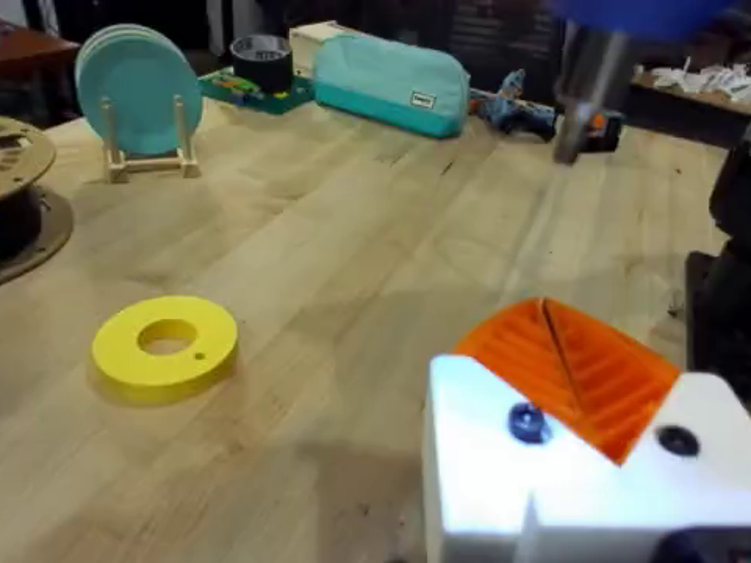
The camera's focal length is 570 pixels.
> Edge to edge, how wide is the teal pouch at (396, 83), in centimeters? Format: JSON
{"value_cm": 10.2}
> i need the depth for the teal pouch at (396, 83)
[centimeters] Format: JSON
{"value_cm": 76.5}
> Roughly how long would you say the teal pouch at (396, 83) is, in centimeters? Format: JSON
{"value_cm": 22.1}
